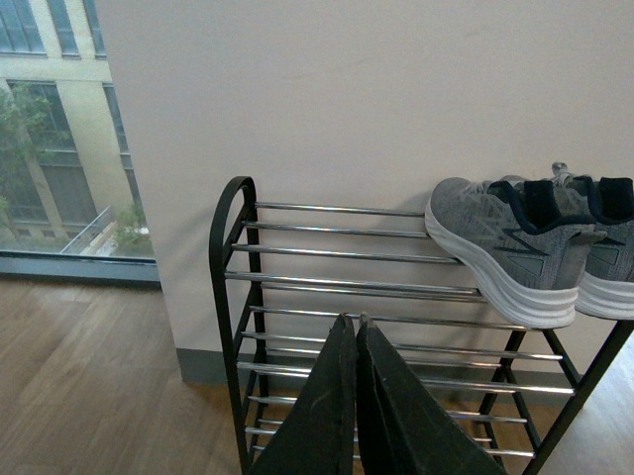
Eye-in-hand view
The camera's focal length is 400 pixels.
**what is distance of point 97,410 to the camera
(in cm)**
81.8 cm

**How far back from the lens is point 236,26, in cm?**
47.4 cm

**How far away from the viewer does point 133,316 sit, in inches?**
42.0 in

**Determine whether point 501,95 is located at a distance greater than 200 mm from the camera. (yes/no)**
Yes

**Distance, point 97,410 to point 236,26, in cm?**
78.9 cm

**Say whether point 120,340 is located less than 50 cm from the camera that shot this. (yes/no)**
No

